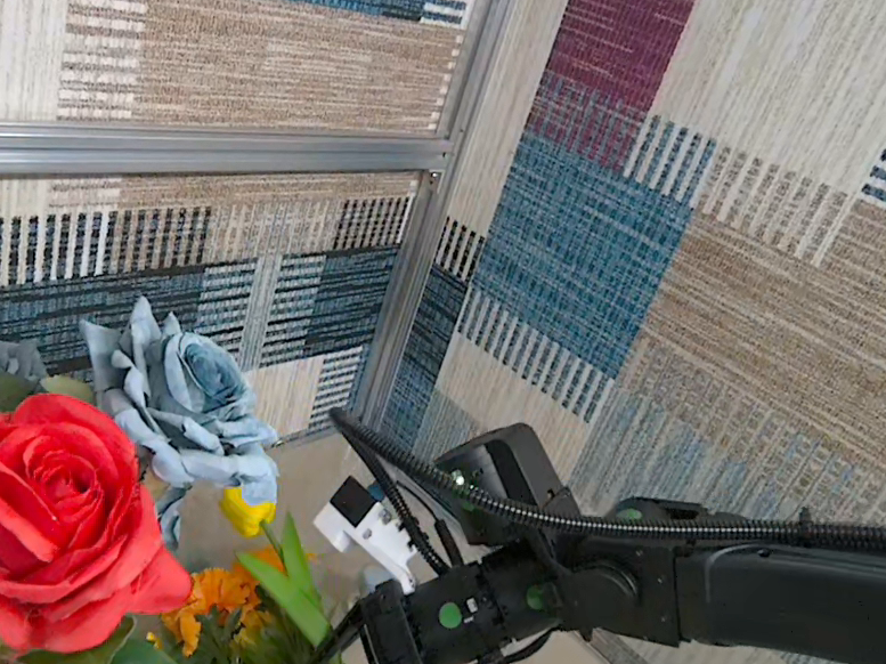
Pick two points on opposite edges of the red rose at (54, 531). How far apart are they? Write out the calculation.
Actual span ≈ 7.6 cm
Edge pixels: (4, 413), (102, 642)
Span in the image = √((102 − 4)² + (642 − 413)²) = 249 px
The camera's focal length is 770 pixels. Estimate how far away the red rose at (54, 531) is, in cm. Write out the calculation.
Depth = focal length × actual span ÷ span in the image = 770 × 7.6 ÷ 249 = 23.5 cm
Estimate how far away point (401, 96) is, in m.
0.861
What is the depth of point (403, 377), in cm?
108.5
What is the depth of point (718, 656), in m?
0.797
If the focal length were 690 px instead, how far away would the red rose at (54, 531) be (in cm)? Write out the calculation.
Depth = focal length × actual span ÷ span in the image = 690 × 7.6 ÷ 249 = 21.1 cm
